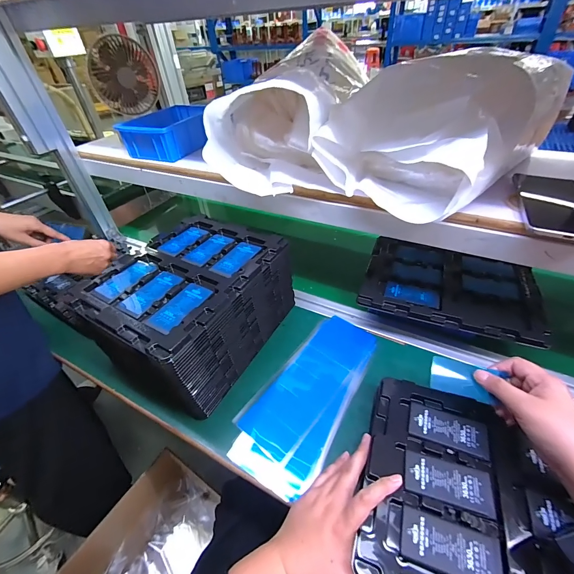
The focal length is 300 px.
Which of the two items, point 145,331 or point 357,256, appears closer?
point 145,331

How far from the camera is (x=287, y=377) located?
1.604ft

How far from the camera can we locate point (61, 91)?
1.329 m

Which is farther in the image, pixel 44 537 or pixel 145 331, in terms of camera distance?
pixel 44 537

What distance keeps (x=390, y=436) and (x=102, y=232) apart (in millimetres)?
845

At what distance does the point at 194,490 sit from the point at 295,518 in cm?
70.6

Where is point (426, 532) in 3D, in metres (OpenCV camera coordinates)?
(0.141, 0.246, 0.298)

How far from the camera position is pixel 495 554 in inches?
11.19

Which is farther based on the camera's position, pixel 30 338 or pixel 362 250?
pixel 362 250

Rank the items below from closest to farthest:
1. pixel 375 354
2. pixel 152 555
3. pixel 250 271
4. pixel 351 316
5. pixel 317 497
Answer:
pixel 317 497
pixel 250 271
pixel 375 354
pixel 351 316
pixel 152 555

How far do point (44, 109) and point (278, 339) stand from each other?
69.5 cm

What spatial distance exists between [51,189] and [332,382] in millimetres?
994

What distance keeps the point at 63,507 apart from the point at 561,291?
122.0 centimetres

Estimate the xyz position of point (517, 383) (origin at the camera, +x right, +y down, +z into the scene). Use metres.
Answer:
(0.270, 0.113, 0.348)

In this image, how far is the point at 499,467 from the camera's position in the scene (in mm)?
341

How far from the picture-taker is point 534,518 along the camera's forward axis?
0.302 meters

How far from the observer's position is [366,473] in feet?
1.130

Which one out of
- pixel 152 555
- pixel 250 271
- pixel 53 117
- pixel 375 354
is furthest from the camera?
pixel 152 555

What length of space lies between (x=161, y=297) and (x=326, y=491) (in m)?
0.322

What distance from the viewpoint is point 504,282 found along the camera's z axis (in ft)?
1.731

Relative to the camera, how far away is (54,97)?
52.86 inches

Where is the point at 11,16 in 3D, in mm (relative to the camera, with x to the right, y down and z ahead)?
(-506, -496, 545)

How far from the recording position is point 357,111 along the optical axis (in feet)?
1.428
